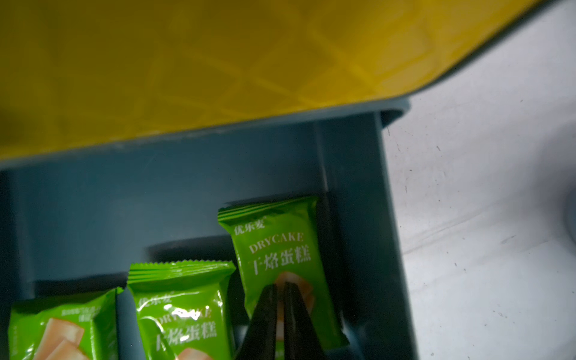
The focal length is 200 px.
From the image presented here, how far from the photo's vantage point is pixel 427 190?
0.192m

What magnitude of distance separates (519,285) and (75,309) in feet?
1.201

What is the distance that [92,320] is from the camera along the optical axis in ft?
0.471

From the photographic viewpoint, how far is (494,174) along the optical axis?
0.634 ft

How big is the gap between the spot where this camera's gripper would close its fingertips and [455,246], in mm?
184

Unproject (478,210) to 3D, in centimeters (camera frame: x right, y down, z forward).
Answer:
(18.4, 2.7, 19.0)

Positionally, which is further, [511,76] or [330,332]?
[511,76]

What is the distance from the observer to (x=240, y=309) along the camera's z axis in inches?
6.63

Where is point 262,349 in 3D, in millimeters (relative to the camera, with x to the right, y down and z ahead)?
(-8, 61, 77)

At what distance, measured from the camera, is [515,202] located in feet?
0.626

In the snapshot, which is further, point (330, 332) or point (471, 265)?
point (471, 265)

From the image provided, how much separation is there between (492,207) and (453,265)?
0.064 meters

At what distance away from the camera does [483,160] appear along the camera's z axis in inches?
7.66

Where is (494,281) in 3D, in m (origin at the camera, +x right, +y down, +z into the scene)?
(0.194, 0.087, 0.184)

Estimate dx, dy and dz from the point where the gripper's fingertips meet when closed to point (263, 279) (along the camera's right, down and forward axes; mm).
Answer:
(-13, 9, 34)

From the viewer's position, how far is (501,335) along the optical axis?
0.179m

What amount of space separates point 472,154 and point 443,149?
0.028 m

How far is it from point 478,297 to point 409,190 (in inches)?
4.19

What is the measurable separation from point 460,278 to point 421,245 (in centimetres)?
4.4

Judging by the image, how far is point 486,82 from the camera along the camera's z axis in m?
0.203

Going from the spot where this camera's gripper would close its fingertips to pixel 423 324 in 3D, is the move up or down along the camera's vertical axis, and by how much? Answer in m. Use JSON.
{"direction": "down", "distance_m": 0.070}

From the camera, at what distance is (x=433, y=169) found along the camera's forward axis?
0.635 feet

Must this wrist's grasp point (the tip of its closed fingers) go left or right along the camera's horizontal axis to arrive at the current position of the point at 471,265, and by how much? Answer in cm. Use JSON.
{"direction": "right", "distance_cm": 17.3}

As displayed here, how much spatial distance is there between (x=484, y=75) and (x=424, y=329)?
0.779 feet
